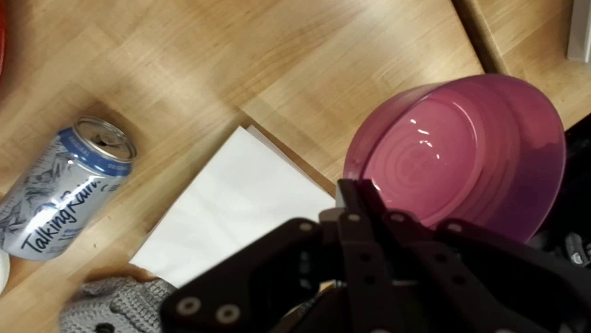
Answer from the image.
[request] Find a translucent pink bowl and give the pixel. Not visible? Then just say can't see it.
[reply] 425,152
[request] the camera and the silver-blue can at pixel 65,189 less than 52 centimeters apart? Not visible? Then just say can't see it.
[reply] yep
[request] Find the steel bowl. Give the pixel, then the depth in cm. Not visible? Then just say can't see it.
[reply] can't see it
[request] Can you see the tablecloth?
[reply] nope
